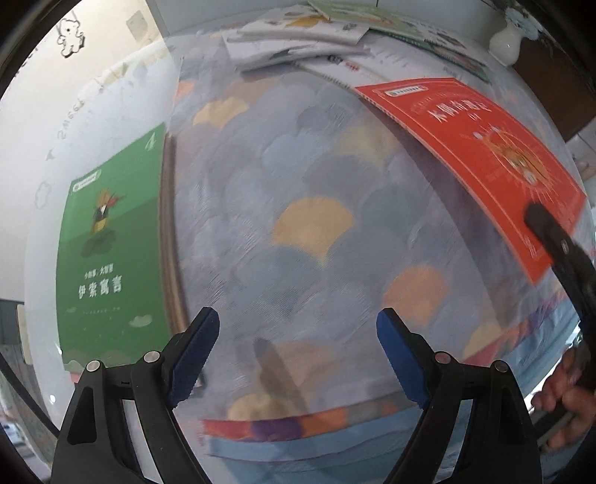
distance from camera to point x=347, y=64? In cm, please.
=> approx. 20.7cm
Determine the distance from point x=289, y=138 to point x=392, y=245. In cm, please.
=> approx. 12.3cm
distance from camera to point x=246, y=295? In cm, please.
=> approx. 15.5cm
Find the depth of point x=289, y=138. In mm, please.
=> approx. 182mm
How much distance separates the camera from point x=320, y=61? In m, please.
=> approx. 0.208m
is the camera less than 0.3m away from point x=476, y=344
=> yes
